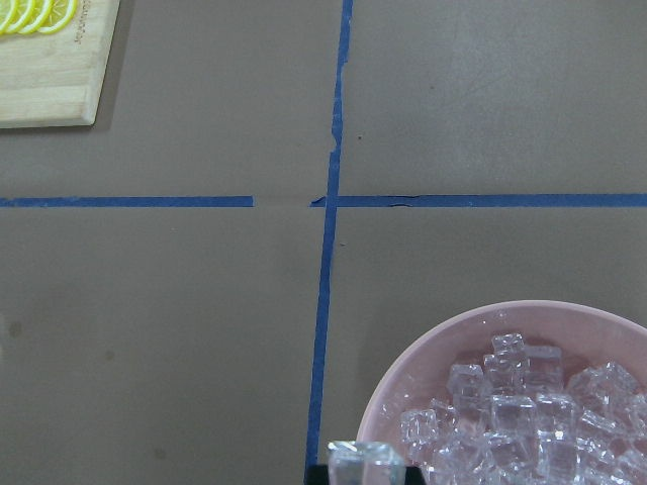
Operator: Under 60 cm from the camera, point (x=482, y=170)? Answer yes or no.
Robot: Yes.
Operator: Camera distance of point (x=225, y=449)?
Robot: 37.8 cm.
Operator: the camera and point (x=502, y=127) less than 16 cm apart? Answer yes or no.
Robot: No.
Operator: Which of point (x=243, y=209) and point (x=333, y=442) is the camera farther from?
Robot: Point (x=243, y=209).
